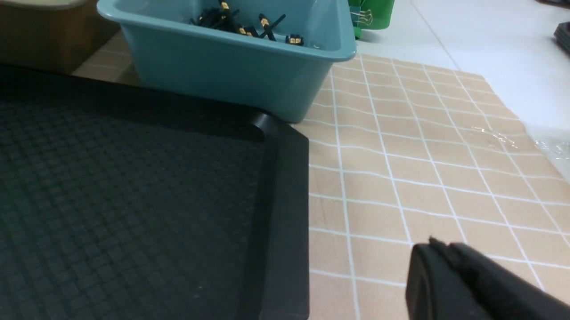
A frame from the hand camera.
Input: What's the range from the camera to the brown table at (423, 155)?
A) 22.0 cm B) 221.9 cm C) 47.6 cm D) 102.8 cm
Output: C)
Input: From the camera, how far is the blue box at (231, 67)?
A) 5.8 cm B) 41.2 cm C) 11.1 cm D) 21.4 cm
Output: B)
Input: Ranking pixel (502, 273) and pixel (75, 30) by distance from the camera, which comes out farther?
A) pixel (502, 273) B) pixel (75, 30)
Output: B)
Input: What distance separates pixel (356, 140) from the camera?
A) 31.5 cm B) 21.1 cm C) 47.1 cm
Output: C)
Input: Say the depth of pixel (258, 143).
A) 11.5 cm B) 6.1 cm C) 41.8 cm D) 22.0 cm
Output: C)
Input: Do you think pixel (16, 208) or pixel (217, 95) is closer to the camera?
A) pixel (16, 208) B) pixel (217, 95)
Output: A)
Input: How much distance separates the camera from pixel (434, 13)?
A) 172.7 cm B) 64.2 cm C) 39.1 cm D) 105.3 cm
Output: D)
